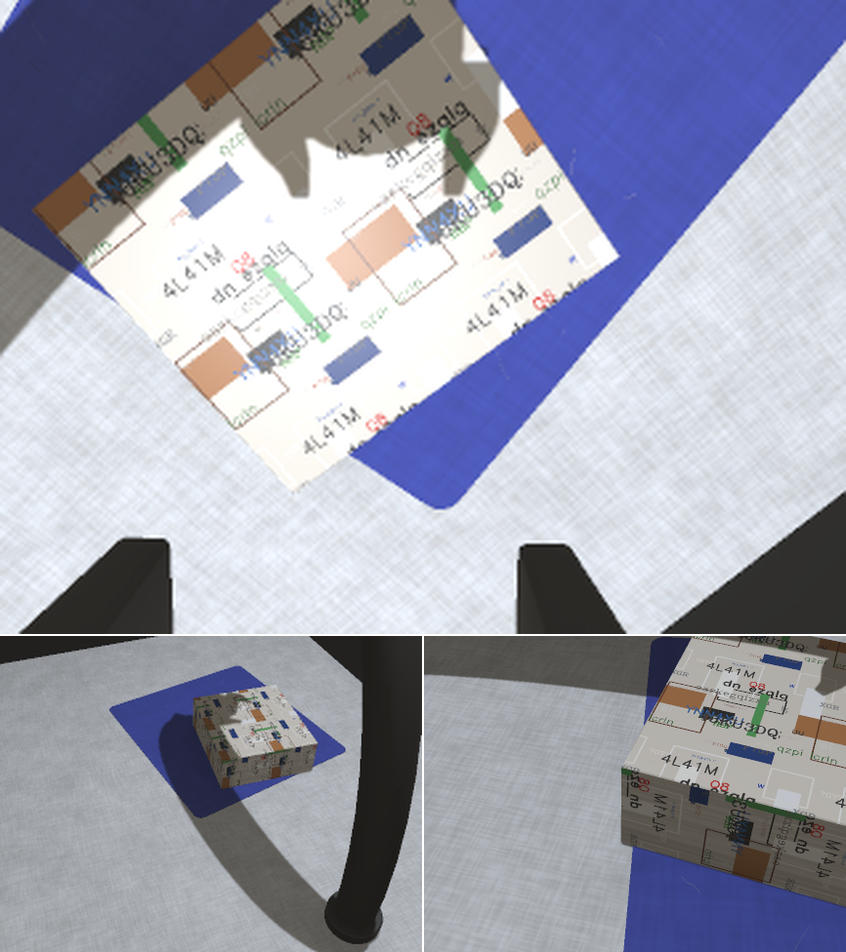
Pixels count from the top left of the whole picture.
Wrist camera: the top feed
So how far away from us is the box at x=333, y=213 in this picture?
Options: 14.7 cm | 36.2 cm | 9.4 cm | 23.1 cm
36.2 cm
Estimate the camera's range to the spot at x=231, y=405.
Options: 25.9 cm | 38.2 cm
38.2 cm
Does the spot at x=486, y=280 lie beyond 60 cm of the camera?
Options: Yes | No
No
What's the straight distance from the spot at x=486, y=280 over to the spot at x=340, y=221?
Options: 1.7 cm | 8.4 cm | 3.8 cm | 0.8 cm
8.4 cm
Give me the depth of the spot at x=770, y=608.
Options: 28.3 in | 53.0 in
53.0 in
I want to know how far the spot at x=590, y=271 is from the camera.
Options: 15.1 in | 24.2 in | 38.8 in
15.1 in
